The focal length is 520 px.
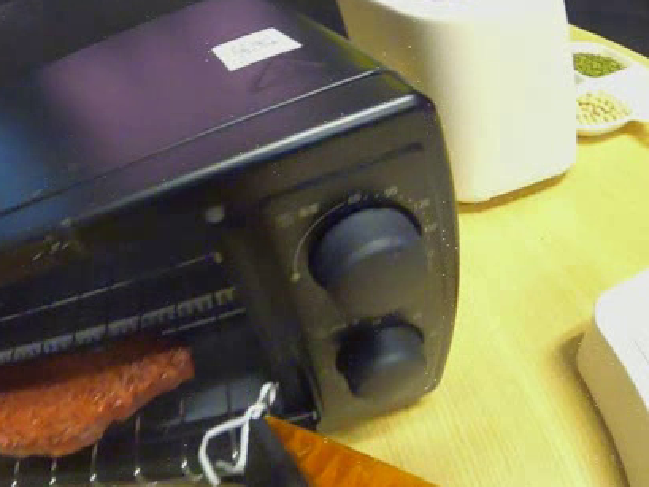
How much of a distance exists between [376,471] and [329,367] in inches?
2.88

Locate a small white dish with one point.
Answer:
(614, 91)

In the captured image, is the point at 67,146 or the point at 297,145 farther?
the point at 67,146

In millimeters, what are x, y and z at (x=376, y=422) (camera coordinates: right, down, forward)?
(33, 101, 250)

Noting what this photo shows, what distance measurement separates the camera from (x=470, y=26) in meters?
0.27

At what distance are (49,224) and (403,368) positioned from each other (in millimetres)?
130

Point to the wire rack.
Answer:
(173, 440)

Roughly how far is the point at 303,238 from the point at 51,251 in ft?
0.23

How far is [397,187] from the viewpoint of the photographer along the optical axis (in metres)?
0.15

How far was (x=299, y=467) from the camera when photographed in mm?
120

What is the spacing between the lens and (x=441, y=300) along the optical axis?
0.19 metres

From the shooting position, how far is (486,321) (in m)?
0.28

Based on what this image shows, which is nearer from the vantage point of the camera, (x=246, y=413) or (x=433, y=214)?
(x=433, y=214)

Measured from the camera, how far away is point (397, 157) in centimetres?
14.4

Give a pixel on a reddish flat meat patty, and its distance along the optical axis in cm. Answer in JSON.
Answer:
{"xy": [78, 395], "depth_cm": 20.7}

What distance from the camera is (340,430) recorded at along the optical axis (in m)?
0.25

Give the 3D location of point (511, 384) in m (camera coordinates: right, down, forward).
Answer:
(0.103, 0.079, 0.248)

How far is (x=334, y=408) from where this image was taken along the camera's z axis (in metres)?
0.21

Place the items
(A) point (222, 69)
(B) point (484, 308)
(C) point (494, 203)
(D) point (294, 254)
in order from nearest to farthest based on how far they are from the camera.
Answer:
(D) point (294, 254) < (A) point (222, 69) < (B) point (484, 308) < (C) point (494, 203)

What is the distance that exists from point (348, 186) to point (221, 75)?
76 mm
